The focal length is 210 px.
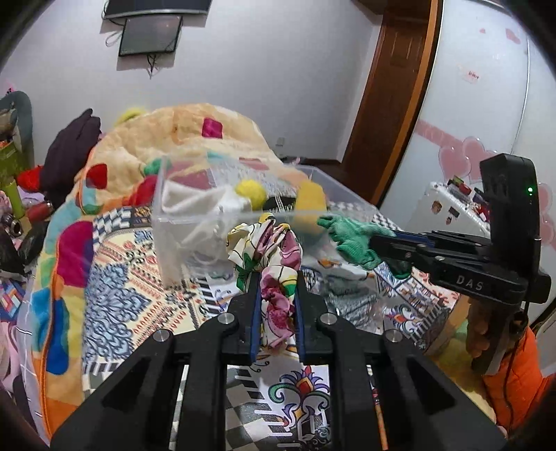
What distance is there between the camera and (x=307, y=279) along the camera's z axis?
23.0 centimetres

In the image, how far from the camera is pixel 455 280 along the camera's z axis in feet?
0.319

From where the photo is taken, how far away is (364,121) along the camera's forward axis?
200.4 centimetres

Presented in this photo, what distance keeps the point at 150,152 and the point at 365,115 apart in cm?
216.5

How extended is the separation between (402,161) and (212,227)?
1421mm

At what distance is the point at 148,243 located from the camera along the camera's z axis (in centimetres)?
21.6

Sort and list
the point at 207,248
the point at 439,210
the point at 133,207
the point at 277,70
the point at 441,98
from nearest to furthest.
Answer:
the point at 207,248 → the point at 133,207 → the point at 439,210 → the point at 441,98 → the point at 277,70

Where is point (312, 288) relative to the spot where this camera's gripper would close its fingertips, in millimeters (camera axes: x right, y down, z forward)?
(37, 35, 90)

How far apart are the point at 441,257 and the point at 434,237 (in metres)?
0.071

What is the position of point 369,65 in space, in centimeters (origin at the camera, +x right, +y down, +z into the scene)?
(100.2, -174.2, 170.3)

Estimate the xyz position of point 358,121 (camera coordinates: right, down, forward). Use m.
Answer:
(0.890, -1.155, 2.077)

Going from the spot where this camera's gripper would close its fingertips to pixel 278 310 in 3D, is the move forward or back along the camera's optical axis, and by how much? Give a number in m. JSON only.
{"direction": "back", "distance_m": 0.028}

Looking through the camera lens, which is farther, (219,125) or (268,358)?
(219,125)

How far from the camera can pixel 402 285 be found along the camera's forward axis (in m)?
0.250

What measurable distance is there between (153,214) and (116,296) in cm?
9.3

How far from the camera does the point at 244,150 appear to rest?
2.457 feet

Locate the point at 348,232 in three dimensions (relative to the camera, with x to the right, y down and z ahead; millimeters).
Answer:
(60, 7, 176)

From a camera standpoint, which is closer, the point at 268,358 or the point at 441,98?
the point at 268,358

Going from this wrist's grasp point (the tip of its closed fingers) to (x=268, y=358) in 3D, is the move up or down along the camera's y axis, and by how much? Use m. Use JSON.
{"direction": "down", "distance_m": 0.070}

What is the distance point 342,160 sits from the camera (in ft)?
7.896

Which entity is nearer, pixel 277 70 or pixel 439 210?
pixel 439 210

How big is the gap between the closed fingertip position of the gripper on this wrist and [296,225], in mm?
83

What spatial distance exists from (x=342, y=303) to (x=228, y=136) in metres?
0.773

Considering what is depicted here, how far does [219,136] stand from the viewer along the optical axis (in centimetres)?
73.9

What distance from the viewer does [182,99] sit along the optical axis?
4.025ft

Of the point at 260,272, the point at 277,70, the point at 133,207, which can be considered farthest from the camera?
the point at 277,70

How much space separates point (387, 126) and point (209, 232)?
2196mm
